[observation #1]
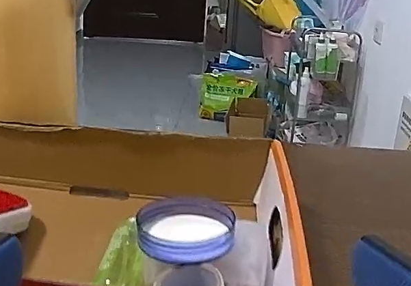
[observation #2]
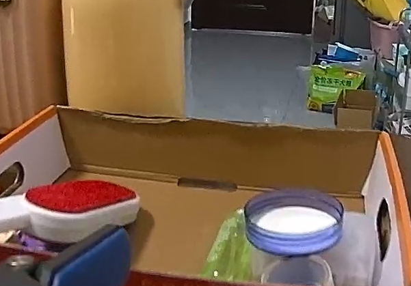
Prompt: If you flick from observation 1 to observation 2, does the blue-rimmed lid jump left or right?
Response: right

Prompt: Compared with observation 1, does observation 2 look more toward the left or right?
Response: left

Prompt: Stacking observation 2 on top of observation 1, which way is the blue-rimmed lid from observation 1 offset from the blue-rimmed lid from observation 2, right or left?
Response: left

